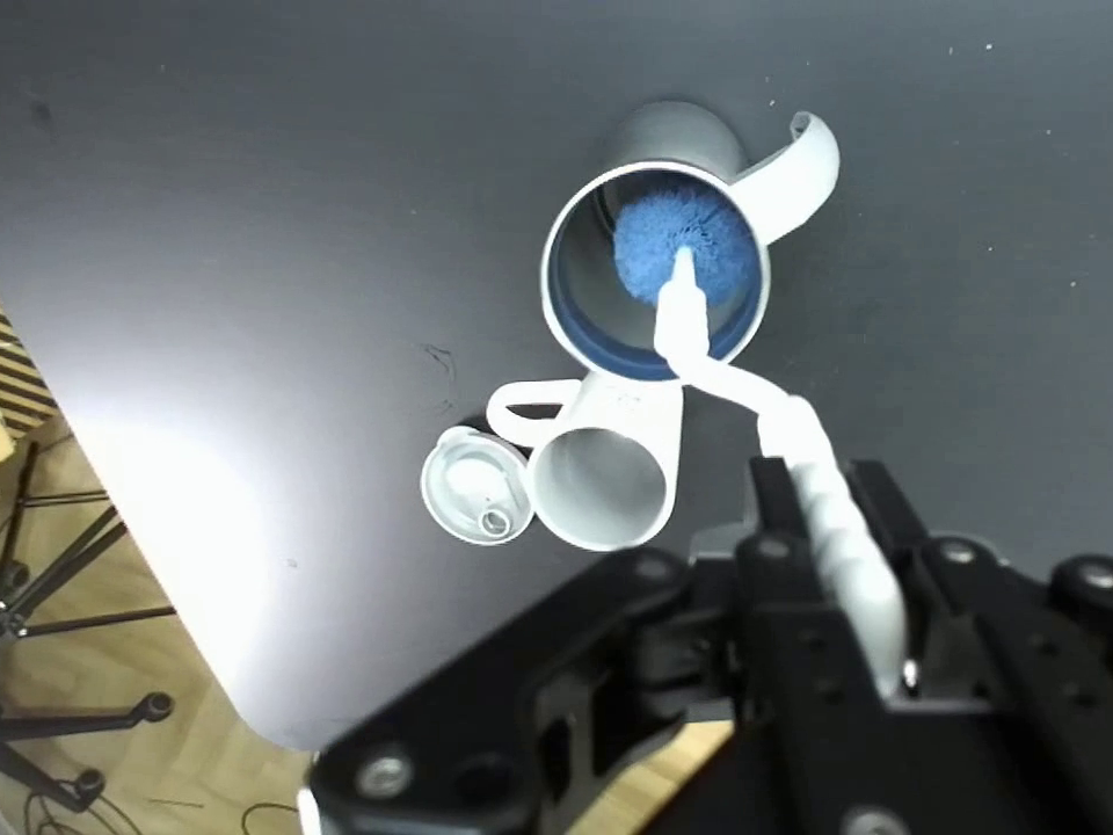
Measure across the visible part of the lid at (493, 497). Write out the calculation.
True span ~ 9.0 cm
Edges: (427, 456), (530, 520)
Span in the image = sqrt((530 - 427)**2 + (520 - 456)**2) = 121 px
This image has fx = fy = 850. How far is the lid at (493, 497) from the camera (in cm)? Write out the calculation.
Depth = focal length * true span / span in the image = 850 * 9.0 / 121 = 63.2 cm
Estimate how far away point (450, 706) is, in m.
0.092
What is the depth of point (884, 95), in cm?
49.4
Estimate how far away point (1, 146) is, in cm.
57.6
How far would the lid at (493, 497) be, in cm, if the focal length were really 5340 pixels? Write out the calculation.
Depth = focal length * true span / span in the image = 5340 * 9.0 / 121 = 397.2 cm
